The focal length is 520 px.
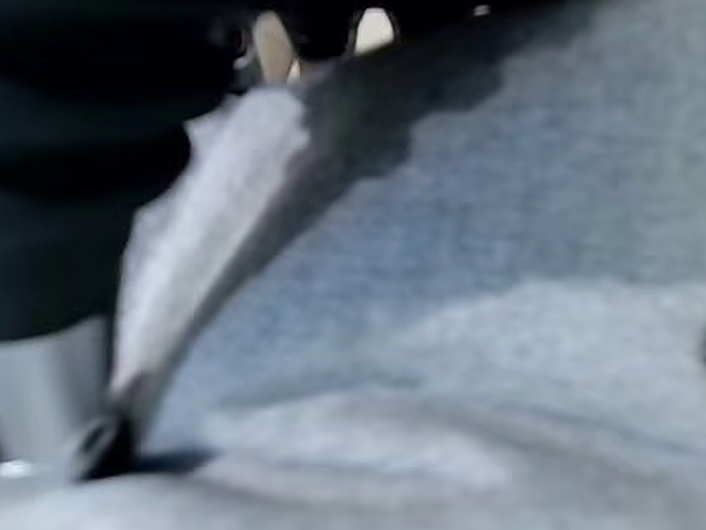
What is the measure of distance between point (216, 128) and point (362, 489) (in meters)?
0.094

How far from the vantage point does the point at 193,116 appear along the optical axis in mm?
62

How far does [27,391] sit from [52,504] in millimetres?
22

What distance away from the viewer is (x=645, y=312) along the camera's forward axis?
9.1 cm

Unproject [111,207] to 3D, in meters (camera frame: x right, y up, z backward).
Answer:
(-0.029, 0.007, -0.064)

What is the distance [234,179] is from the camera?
0.348 ft

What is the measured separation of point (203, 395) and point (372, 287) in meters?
0.035

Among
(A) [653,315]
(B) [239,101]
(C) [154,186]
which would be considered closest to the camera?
(C) [154,186]

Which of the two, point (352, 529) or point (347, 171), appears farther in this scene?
point (347, 171)

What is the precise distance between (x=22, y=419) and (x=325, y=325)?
46 mm

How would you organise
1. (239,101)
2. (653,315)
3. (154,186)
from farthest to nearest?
1. (239,101)
2. (653,315)
3. (154,186)

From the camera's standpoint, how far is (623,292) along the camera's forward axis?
3.62 inches

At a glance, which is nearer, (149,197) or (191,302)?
(149,197)

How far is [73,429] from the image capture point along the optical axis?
82 millimetres

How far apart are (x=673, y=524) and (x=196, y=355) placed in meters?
0.080

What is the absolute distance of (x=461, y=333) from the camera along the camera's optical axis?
0.297 feet

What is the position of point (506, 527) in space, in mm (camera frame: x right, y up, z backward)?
(21, -36, -72)

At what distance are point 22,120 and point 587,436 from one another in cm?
8.8

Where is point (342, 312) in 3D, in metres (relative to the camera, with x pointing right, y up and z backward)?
(-0.002, -0.008, -0.092)

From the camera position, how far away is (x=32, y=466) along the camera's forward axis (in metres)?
0.086

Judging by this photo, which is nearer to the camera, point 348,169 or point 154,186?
point 154,186

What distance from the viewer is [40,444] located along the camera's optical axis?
3.24 inches

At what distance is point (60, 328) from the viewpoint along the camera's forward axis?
0.232ft
